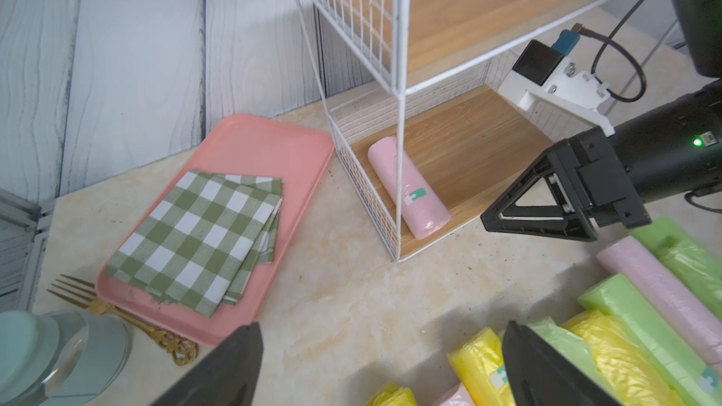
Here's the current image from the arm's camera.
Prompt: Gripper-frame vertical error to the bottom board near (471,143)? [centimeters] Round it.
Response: 4 cm down

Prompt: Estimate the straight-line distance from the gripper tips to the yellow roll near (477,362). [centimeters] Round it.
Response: around 19 cm

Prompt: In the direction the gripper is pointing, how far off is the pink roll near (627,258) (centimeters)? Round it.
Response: around 16 cm

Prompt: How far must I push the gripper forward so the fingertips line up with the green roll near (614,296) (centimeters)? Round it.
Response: around 12 cm

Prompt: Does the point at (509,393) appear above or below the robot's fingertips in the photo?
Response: below

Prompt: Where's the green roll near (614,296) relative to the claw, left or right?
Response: right

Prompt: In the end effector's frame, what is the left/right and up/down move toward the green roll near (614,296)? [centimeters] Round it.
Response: 24 cm right, 12 cm down

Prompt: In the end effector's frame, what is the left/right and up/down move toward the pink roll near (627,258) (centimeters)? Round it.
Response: 27 cm right, 11 cm down

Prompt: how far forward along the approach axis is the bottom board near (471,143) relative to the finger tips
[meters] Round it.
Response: around 0.33 m

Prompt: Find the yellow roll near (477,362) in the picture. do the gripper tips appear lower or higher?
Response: higher

